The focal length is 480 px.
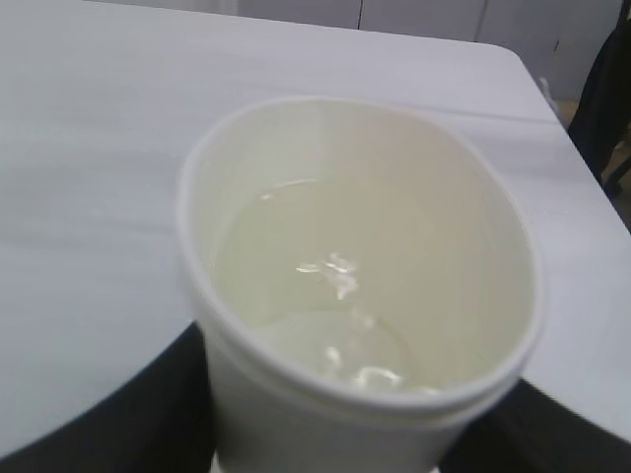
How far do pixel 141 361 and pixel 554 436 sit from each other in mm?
159

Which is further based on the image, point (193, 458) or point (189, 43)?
point (189, 43)

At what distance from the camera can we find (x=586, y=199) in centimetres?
29.9

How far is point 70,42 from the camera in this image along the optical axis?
0.412 meters

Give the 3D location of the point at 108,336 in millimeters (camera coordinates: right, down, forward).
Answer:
(-83, 47, 197)

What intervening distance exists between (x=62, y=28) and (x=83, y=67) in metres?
0.089

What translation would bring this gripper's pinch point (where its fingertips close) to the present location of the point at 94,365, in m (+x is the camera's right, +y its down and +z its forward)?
(-0.087, 0.024, 0.066)

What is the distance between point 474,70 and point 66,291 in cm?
37.6

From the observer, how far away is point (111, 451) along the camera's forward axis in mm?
65

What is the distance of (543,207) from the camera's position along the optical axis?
0.947ft

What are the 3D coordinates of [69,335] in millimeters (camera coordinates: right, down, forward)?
(-98, 46, 196)

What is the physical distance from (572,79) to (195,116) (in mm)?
1632

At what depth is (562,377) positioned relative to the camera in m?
0.200

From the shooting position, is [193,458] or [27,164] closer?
[193,458]

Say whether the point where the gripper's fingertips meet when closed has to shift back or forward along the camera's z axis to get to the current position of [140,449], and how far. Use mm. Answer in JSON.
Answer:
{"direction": "back", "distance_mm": 54}

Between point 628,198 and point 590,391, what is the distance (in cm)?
123.9

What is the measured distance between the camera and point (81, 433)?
0.071 metres

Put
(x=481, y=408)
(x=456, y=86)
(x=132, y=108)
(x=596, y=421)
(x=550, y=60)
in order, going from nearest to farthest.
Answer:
(x=481, y=408) < (x=596, y=421) < (x=132, y=108) < (x=456, y=86) < (x=550, y=60)

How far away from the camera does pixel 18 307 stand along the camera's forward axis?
204 mm

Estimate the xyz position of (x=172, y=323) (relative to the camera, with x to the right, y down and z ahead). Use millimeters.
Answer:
(-60, 43, 204)

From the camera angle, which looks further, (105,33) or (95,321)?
(105,33)

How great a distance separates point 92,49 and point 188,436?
0.399m

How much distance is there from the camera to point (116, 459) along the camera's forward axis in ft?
0.208

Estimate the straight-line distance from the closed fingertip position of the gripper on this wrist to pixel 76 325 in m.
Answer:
0.128

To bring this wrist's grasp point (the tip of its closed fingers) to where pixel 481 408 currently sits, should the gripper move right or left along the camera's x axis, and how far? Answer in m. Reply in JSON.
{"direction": "right", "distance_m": 0.025}

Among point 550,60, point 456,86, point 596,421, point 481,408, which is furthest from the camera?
point 550,60

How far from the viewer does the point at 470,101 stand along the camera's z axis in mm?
391
